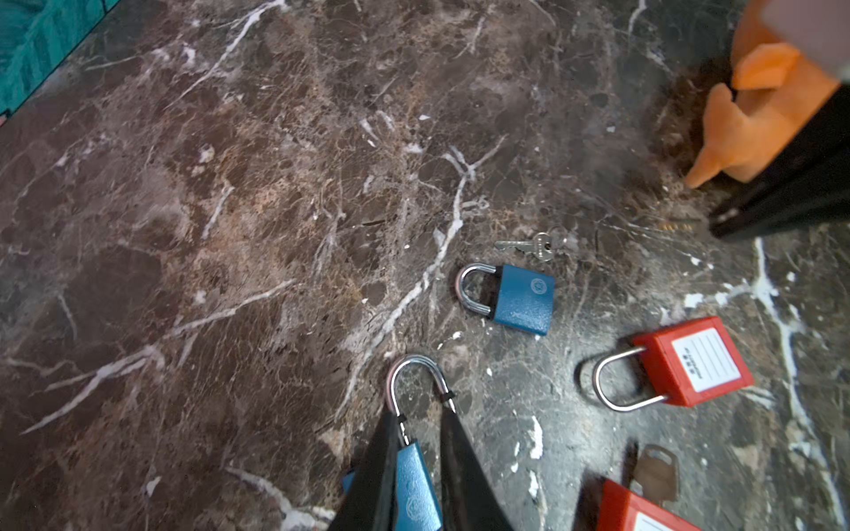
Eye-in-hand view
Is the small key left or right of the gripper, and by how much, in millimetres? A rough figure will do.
Right by 91 mm.
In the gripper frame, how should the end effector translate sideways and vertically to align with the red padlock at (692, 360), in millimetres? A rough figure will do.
Right by 164 mm, then down by 42 mm.
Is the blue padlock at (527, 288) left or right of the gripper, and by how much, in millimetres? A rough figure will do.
Right by 73 mm.
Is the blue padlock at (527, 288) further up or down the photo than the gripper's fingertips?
Up.
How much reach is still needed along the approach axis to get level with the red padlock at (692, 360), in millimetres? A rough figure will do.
67 mm.
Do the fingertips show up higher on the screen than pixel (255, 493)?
Yes.
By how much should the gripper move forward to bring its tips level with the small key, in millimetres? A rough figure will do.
133 mm.
